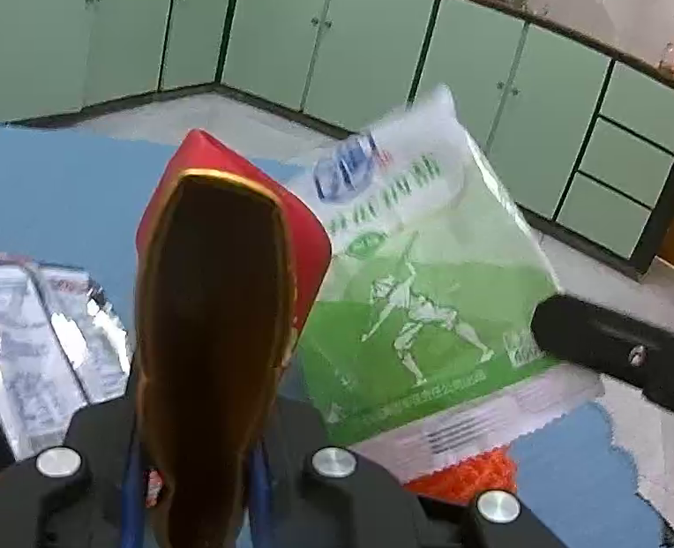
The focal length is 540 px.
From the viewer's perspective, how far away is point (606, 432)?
28.9 cm

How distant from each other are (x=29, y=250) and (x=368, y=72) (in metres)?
2.087

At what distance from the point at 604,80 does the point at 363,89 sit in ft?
3.324

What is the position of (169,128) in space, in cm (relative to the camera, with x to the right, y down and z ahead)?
(-61.7, -54.9, 192.1)

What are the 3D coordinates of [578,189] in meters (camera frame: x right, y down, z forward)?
(0.976, -0.306, 1.995)

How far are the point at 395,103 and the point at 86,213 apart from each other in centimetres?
200.5

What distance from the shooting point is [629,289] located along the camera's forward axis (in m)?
1.920

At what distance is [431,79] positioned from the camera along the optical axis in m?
2.072

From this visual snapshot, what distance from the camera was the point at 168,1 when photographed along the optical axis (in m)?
1.879

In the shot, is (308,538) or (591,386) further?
(591,386)

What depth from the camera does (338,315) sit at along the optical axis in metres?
0.210

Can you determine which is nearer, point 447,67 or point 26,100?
point 26,100

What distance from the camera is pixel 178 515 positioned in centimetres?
9.3

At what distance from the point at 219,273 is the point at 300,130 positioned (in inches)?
90.93

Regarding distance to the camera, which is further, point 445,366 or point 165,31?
point 165,31

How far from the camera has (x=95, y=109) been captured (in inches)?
72.20

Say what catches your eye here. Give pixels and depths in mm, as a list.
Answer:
- silver wrapper (33, 340): 174 mm

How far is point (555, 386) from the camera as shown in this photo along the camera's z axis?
164mm
